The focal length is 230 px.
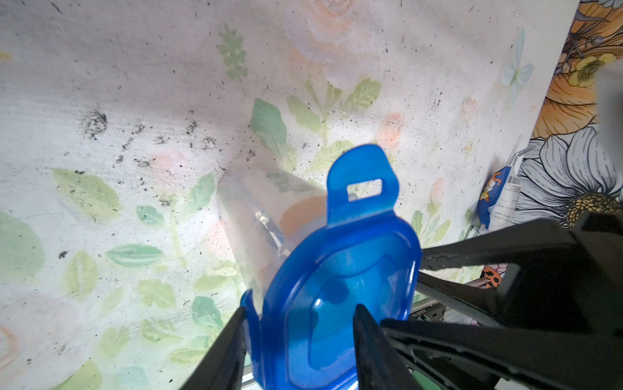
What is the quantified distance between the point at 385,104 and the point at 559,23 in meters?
0.480

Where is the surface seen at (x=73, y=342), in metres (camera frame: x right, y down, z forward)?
(-0.184, 0.107, 0.170)

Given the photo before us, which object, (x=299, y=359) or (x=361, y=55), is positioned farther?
(x=361, y=55)

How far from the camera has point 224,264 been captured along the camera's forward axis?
0.219 metres

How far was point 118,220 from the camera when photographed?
0.537 feet

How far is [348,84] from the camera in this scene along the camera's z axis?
23.7 centimetres

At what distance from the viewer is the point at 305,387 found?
0.343 feet

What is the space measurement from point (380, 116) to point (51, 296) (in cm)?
33.1

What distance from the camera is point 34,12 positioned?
0.117 meters

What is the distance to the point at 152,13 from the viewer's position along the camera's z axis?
14.3 cm

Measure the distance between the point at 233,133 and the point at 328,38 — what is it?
4.86 inches

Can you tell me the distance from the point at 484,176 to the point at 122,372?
602mm

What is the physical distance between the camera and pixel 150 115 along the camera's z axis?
157 millimetres

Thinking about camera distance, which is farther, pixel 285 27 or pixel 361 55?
pixel 361 55

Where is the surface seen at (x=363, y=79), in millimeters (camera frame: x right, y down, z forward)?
(55, -117, 246)

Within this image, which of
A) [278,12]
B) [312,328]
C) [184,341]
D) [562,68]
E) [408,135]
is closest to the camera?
[312,328]

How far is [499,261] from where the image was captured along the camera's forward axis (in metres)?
0.127

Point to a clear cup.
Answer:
(246, 220)

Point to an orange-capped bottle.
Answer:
[283, 180]
